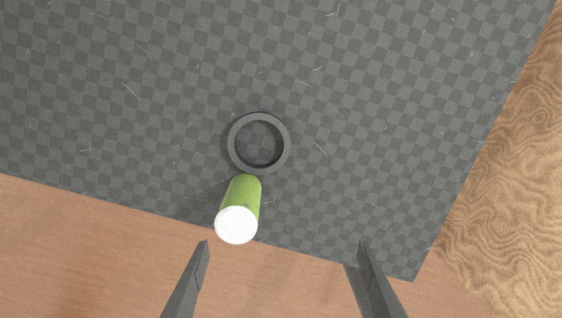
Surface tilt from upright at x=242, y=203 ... 1°
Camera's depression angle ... 74°
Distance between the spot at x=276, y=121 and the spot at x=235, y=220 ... 16.0cm
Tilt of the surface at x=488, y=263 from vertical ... 0°
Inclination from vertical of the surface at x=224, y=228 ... 90°
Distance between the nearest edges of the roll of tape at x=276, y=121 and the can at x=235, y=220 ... 0.7cm
